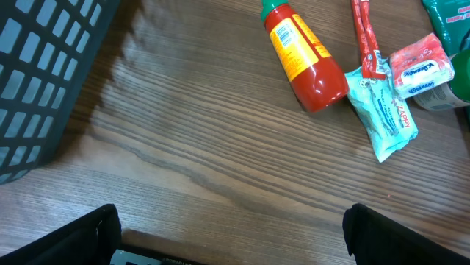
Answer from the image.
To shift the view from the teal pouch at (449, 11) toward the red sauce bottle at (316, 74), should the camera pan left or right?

Left

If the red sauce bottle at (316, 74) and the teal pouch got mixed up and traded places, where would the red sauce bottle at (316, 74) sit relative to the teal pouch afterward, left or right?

Right

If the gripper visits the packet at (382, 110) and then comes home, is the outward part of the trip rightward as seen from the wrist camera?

Yes

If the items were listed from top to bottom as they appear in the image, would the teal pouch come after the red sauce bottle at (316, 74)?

No

